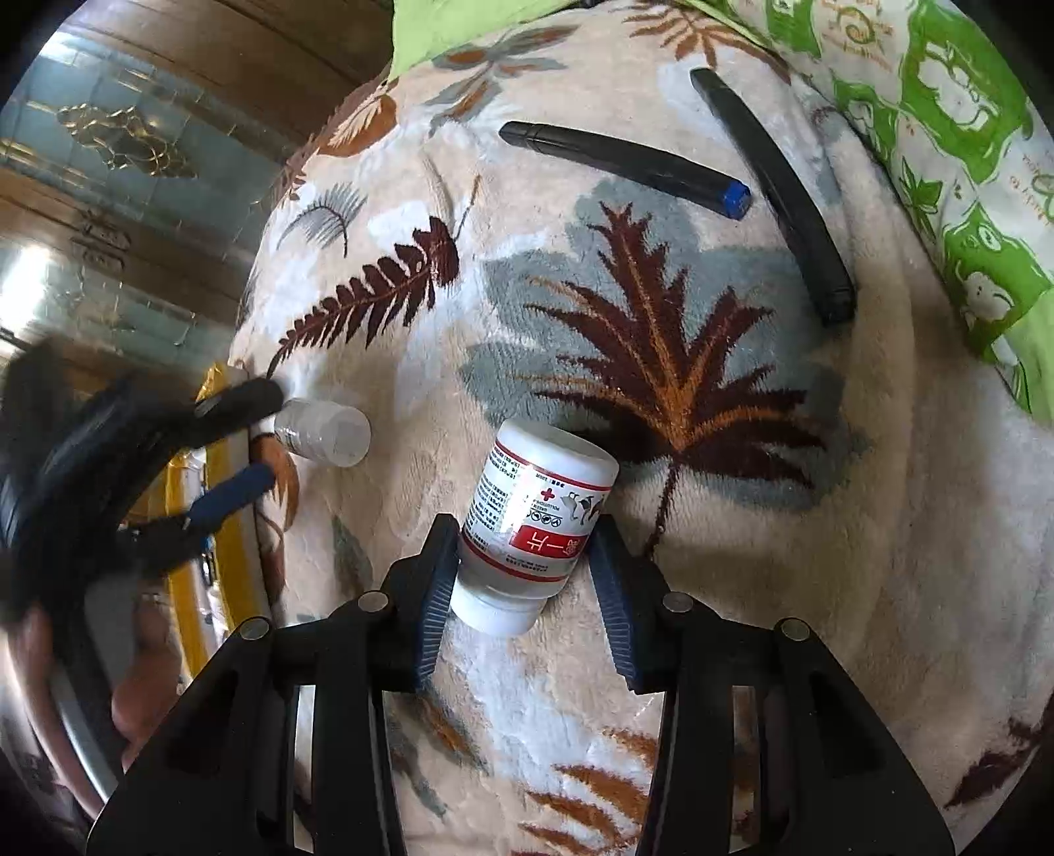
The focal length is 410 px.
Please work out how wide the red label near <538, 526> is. Around 33 millimetres across.
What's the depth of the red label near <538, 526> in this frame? Maybe 98 millimetres.
